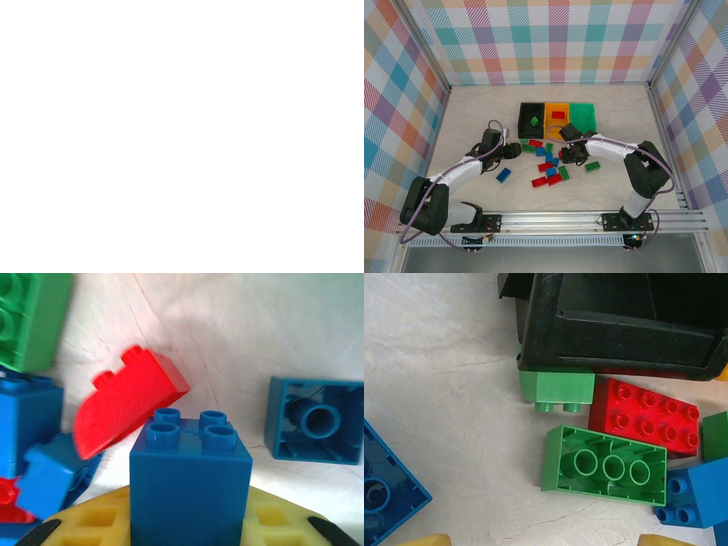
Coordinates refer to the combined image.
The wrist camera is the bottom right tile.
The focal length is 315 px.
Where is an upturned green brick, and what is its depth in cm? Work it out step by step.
Pixel: (606, 468)
Opposite edges: (544, 456), (665, 472)
Size in the image = √((665 - 544)² + (472 - 456)²) = 122 px
Actual size ≈ 6.5 cm
Depth = focal length · actual size / size in the image = 315 · 6.5 / 122 = 16.8 cm
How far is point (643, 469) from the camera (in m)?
0.165
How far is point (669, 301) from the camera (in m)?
0.200
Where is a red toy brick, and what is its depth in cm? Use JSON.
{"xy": [646, 417], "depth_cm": 17.4}
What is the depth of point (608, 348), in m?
0.146
